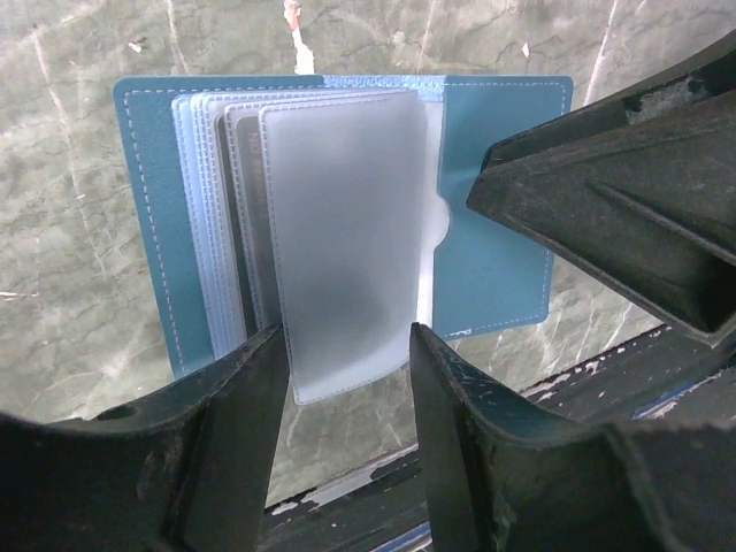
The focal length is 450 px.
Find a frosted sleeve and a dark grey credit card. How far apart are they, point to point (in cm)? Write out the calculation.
Frosted sleeve: at (340, 230), depth ≈ 15.1 cm
Dark grey credit card: at (245, 219), depth ≈ 14.4 cm
Gap in the image plane ≈ 3.0 cm
Depth gap = 15.1 - 14.4 = 0.7 cm
Total distance = √(gap in the image plane² + depth gap²) = √(3.0² + 0.7²) = 3.1 cm
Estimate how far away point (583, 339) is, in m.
0.242
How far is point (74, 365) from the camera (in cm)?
14.3
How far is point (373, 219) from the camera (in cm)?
15.5
